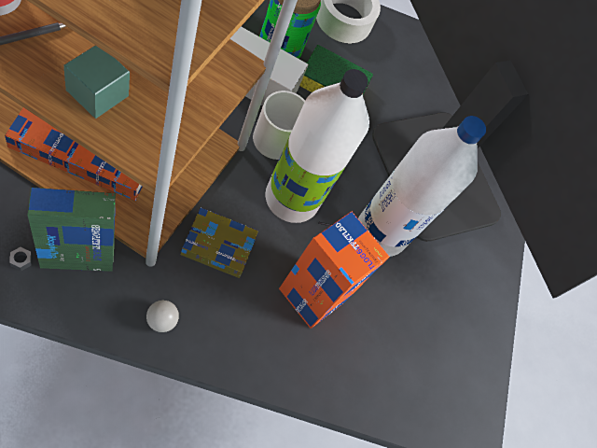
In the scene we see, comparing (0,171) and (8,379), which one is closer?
(0,171)

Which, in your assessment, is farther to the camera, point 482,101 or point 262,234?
point 262,234

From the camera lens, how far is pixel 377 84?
1219mm

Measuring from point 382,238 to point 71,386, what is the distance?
2.652 ft

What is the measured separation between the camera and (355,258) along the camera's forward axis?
0.851 meters

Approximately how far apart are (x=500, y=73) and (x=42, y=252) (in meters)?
0.641

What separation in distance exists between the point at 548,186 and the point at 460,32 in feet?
0.883

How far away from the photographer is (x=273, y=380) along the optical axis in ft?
3.146

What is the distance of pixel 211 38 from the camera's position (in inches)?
25.52

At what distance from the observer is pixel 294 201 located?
3.297ft

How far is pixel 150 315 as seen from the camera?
91.9cm

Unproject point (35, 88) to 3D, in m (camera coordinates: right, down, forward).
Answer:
(-0.307, -0.159, 0.811)

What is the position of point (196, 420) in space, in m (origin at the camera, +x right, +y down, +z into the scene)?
(-0.220, 0.423, 1.497)

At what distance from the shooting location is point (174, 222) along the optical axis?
3.303 ft

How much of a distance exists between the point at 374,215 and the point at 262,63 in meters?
0.275

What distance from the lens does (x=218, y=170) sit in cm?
105.9
